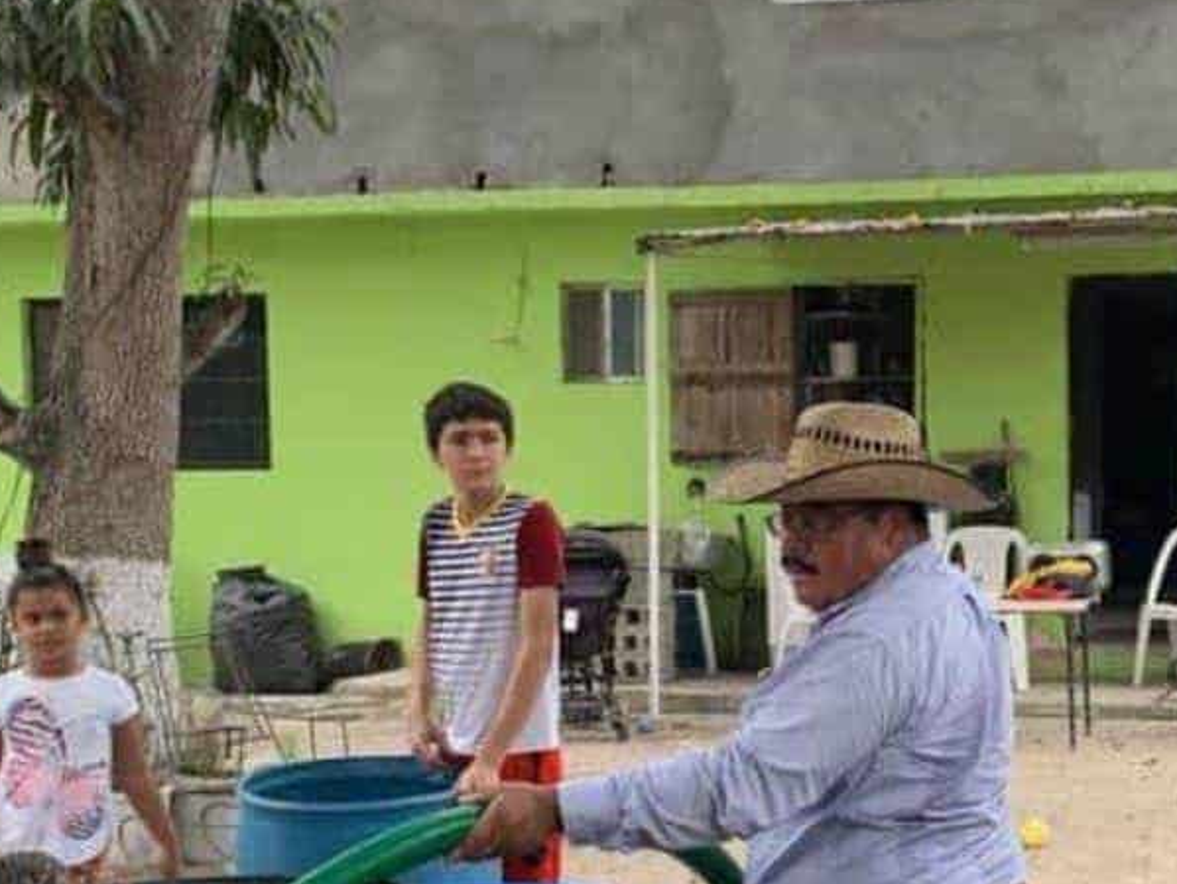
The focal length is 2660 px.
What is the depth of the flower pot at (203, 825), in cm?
925.0
